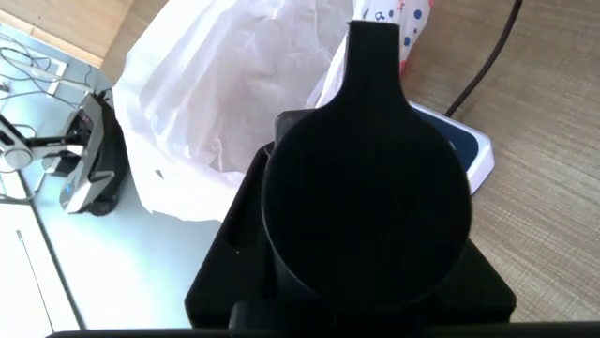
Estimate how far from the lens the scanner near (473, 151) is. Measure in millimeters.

209 millimeters

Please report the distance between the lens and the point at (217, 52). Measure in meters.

0.352 meters

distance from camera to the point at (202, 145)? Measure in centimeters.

38.2 centimeters

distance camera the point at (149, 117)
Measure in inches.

13.8 inches

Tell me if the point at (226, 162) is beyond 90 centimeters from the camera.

no

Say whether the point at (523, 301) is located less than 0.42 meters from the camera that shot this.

yes

